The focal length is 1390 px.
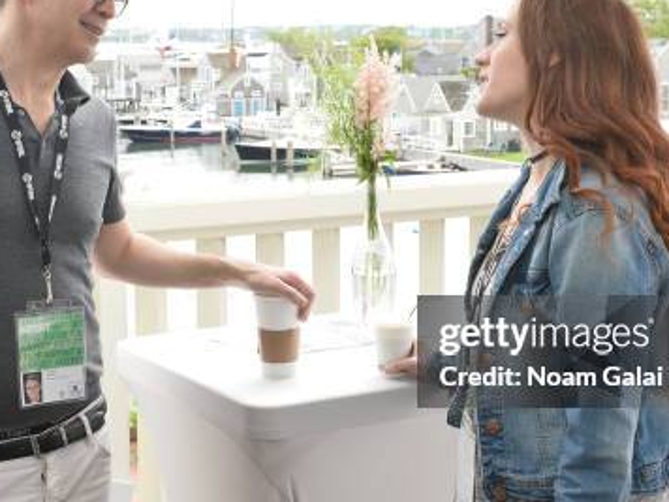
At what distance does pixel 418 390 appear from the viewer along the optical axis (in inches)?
91.2

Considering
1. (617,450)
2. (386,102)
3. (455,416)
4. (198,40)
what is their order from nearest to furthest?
(617,450), (455,416), (386,102), (198,40)

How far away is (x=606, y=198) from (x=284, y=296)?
2.25ft

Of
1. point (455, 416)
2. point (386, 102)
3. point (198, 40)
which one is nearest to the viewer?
point (455, 416)

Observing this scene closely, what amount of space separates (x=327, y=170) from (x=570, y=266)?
1464 millimetres

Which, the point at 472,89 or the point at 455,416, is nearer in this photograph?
the point at 455,416

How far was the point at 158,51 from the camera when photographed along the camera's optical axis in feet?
11.0

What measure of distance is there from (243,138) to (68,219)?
1212 mm

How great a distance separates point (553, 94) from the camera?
6.39 feet

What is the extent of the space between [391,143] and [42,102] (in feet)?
2.19

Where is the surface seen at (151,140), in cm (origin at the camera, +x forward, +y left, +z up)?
(327, 43, 26)

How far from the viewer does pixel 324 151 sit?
2.92 meters

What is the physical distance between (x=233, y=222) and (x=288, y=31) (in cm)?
63

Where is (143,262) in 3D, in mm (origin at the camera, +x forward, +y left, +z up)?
(2593, 357, -21)

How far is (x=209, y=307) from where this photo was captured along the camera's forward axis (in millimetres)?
3251

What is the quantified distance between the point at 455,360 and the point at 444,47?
1.61 metres

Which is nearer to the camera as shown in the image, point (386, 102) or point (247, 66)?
point (386, 102)

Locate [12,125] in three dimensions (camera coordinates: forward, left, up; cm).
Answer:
(216, 50, 20)

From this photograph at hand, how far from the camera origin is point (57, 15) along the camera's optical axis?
86.4 inches

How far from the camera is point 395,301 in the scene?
262cm

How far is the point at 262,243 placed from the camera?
10.8ft

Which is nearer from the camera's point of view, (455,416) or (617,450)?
(617,450)

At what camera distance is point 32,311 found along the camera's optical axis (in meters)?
2.16
